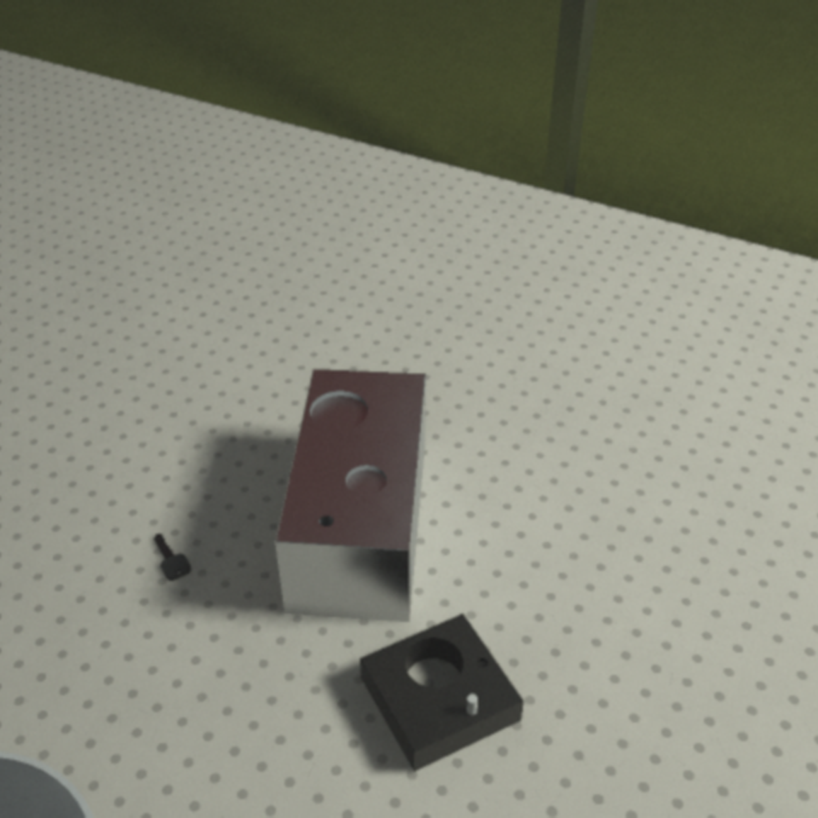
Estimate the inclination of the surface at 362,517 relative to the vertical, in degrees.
90°.

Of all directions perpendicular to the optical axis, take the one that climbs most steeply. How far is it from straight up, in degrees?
43°.

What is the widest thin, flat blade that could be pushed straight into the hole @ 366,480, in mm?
29 mm.

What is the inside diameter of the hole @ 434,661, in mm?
38 mm.

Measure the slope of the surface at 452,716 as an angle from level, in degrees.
0°.

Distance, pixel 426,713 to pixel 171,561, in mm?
234 mm.

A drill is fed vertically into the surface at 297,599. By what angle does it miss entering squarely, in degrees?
90°.

